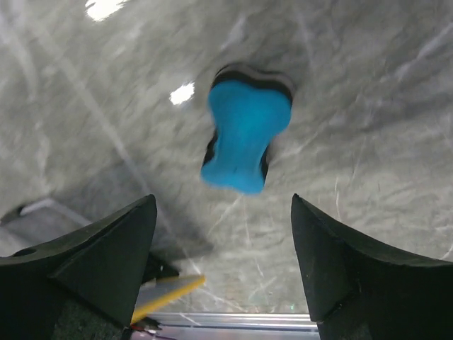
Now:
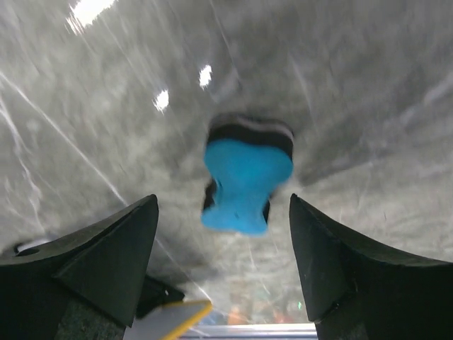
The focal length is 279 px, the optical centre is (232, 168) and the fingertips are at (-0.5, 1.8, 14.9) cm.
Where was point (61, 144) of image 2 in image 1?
[74, 93]
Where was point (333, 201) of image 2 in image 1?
[328, 167]
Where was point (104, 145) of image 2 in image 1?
[114, 96]
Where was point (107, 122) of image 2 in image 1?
[119, 70]
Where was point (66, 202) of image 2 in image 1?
[72, 159]
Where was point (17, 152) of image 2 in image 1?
[30, 102]
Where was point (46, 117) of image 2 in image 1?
[62, 63]
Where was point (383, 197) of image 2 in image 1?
[378, 164]
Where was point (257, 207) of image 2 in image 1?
[256, 160]
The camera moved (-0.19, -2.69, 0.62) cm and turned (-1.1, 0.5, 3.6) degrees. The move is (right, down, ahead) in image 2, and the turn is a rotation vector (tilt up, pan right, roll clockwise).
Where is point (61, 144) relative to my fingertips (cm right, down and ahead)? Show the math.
Same point in image 1: (74, 93)
Lens distortion: small
Corrected for the turn = (74, 93) rotated by (1.1, -0.5, -3.6) degrees = (65, 97)
Disparity in y = 97 - 144 = -47 px
Pixels from centre = 97 - 168 = -71 px
Depth = (focal length · move down - pixels from centre · move ahead) / disparity = (279 · (-2.69) - (-71) · 0.62) / (-47) = (-750.51 - (-44.02)) / (-47) = -706.49 / (-47) = 15.0 cm
Right of the camera = (x - centre x) · depth / focal length = (61 - 232) · 15.0 / 279 = -9.2 cm
Down from the camera = (y - centre y) · depth / focal length = (144 - 168) · 15.0 / 279 = -1.3 cm
Offset = (right, down, depth) - fingertips = (-9.2, -1.3, 15.0) - (-0.5, 1.8, 14.9) = (-8.7, -3.1, 0.1) cm
If I closed now, would that point be between the fingertips? no
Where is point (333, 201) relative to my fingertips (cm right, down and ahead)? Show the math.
Same point in image 1: (328, 167)
Lens distortion: small
Corrected for the turn = (328, 167) rotated by (1.1, -0.5, -3.6) degrees = (325, 156)
Disparity in y = 156 - 201 = -45 px
Pixels from centre = 156 - 168 = -12 px
Depth = (focal length · move down - pixels from centre · move ahead) / disparity = (279 · (-2.69) - (-12) · 0.62) / (-45) = (-750.51 - (-7.44)) / (-45) = -743.07 / (-45) = 16.5 cm
Right of the camera = (x - centre x) · depth / focal length = (333 - 232) · 16.5 / 279 = 6.0 cm
Down from the camera = (y - centre y) · depth / focal length = (201 - 168) · 16.5 / 279 = 2.0 cm
Offset = (right, down, depth) - fingertips = (6.0, 2.0, 16.5) - (-0.5, 1.8, 14.9) = (6.5, 0.2, 1.6) cm
If I closed now, would that point be between the fingertips? no
